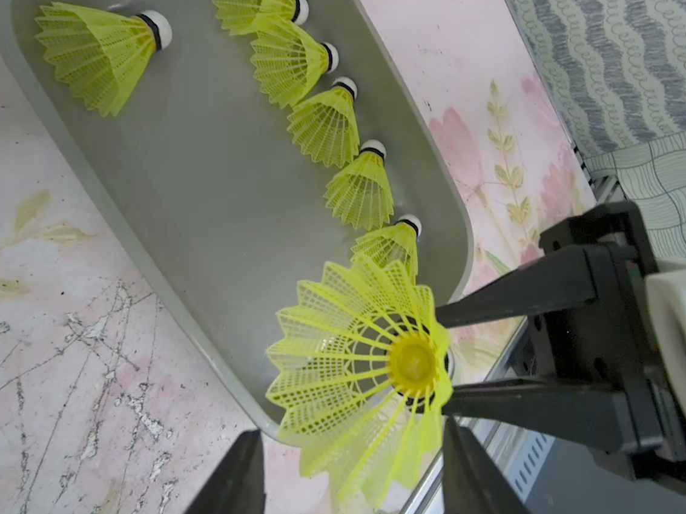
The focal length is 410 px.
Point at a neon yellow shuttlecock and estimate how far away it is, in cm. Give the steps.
Position in the image: (98, 44)
Edges: (96, 110), (105, 11)
Size in pixels = √((105 − 96)² + (110 − 11)²) = 99 px
Actual size ≈ 6.0 cm
Depth = focal length × actual size / size in pixels = 410 × 6.0 / 99 = 24.8 cm
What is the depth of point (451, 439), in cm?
9.1
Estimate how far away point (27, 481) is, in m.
0.24
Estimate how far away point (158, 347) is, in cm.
28.8
